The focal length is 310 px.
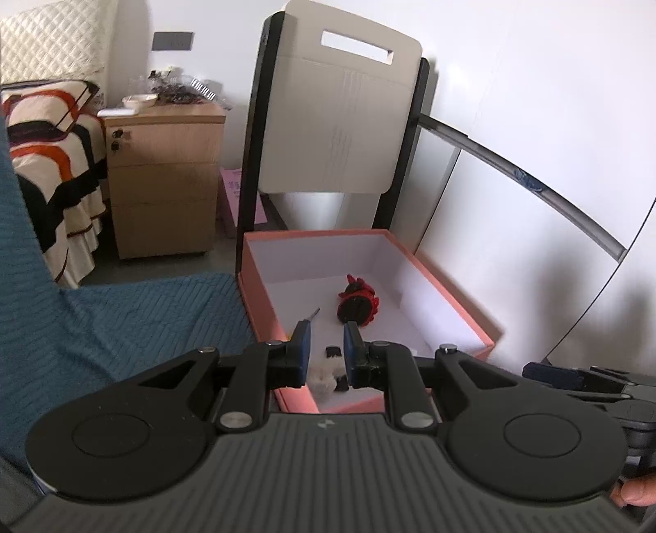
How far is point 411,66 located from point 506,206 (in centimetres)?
32.1

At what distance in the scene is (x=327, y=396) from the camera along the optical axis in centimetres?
40.5

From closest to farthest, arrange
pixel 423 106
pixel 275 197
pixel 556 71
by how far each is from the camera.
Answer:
pixel 556 71 → pixel 423 106 → pixel 275 197

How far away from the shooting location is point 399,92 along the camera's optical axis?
0.522 metres

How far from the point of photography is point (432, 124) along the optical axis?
0.569m

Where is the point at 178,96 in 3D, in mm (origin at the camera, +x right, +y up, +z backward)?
(-540, 575, -910)

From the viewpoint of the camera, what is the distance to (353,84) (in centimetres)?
47.2

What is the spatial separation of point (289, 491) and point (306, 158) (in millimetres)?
518

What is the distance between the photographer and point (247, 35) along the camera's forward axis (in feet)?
3.460

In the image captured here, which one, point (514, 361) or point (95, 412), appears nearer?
point (95, 412)

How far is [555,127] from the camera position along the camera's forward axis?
13.65 inches

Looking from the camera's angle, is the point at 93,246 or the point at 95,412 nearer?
the point at 95,412

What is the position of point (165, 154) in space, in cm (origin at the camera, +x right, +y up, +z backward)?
(-52.9, 33.1, -86.4)

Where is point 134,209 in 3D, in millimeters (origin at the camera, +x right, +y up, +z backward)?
(-681, 162, -919)

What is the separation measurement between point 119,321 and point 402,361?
0.502 meters

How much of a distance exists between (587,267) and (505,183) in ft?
0.651

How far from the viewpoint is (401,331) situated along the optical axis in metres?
0.562

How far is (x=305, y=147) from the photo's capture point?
0.501 meters

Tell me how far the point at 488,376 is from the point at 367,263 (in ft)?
1.940

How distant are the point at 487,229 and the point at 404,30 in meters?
0.521

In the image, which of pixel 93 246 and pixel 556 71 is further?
pixel 93 246

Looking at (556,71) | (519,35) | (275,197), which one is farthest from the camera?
(275,197)

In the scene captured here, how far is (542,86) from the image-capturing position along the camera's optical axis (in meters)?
0.346
